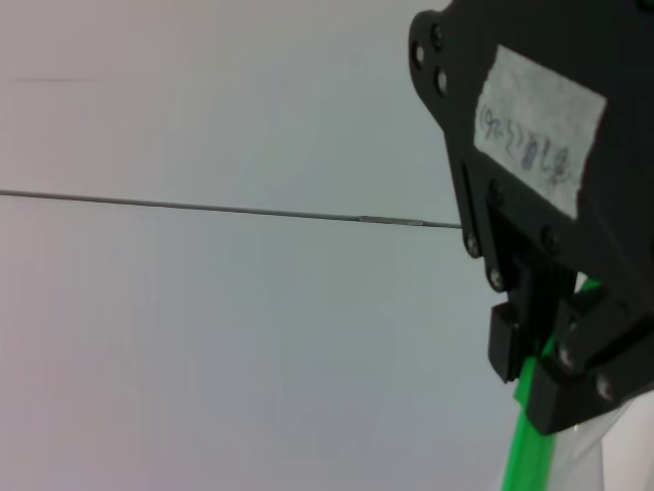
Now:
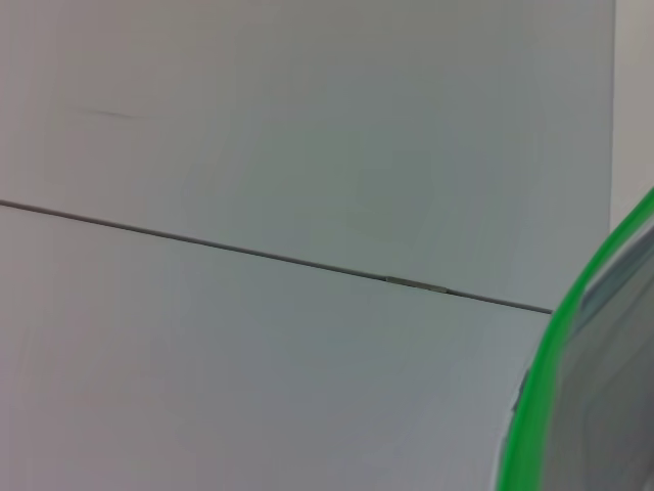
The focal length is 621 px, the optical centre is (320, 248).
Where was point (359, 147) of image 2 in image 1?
[315, 85]
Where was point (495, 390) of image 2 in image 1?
[481, 317]
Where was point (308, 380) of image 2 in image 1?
[290, 331]
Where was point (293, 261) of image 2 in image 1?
[261, 212]
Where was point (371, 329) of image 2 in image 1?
[349, 272]
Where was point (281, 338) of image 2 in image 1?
[258, 292]
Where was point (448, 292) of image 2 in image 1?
[423, 224]
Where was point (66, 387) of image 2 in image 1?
[42, 369]
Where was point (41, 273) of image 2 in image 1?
out of view
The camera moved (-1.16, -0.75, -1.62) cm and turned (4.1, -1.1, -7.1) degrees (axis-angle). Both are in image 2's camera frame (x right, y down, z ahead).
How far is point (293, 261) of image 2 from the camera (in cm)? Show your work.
Match in image 1: (261, 212)
Lens distortion: small
With the camera's turn undone = (261, 212) rotated by (-4.1, 1.1, 7.1) degrees = (275, 250)
Shift in x = 275 − 293 = -18 px
Pixels from centre = 275 − 320 = -45 px
Depth = (focal length × move right − pixels from centre × move ahead) / shift = (621 × (-1.16) − (-45) × (-1.62)) / (-18) = (-720.36 − 72.9) / (-18) = -793.26 / (-18) = 44.1 cm
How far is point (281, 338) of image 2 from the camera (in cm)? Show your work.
Match in image 1: (258, 292)
Lens distortion: small
With the camera's turn undone = (258, 292) rotated by (-4.1, 1.1, 7.1) degrees = (262, 329)
Shift in x = 262 − 281 = -19 px
Pixels from centre = 262 − 320 = -58 px
Depth = (focal length × move right − pixels from centre × move ahead) / shift = (621 × (-1.16) − (-58) × (-1.62)) / (-19) = (-720.36 − 93.96) / (-19) = -814.32 / (-19) = 42.9 cm
